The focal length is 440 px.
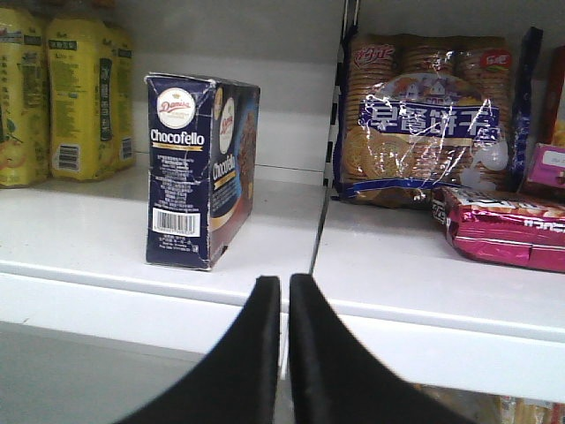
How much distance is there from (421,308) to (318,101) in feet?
1.20

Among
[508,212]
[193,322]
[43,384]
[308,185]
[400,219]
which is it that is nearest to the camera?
[193,322]

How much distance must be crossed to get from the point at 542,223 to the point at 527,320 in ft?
0.30

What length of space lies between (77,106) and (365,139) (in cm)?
31.0

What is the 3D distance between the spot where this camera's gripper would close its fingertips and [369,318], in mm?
129

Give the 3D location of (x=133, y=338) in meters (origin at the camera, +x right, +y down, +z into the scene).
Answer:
(-0.088, 0.081, 0.261)

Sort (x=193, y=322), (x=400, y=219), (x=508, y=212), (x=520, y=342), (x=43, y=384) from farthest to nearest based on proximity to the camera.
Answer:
1. (x=43, y=384)
2. (x=400, y=219)
3. (x=508, y=212)
4. (x=193, y=322)
5. (x=520, y=342)

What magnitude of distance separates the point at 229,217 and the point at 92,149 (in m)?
0.24

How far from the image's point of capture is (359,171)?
1.535ft

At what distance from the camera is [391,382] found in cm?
6.9

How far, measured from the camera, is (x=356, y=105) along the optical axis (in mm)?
474

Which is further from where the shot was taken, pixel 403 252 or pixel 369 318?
pixel 403 252

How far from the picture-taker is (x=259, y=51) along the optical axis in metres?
0.55

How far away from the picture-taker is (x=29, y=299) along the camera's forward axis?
0.27 metres

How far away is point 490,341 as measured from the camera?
0.23m

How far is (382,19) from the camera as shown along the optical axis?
0.51 metres

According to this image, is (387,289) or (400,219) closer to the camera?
(387,289)

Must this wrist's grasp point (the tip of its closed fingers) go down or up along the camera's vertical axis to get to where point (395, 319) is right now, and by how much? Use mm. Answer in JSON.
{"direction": "down", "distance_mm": 34}

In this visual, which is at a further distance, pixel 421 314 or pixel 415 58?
pixel 415 58

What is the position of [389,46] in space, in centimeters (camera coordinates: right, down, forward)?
(11.4, -16.5, 46.4)

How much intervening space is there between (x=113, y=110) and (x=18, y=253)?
10.82 inches

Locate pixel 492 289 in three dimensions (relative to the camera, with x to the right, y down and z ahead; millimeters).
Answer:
(133, 55, 279)

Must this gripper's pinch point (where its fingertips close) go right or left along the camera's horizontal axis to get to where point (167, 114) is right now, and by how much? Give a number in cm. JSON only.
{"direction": "left", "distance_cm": 6.7}

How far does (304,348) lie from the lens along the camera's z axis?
0.269ft

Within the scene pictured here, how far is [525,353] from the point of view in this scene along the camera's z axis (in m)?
0.22

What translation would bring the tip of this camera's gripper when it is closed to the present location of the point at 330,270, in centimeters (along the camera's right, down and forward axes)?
(3.2, 1.5, 16.6)

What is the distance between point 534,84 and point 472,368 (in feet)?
1.30
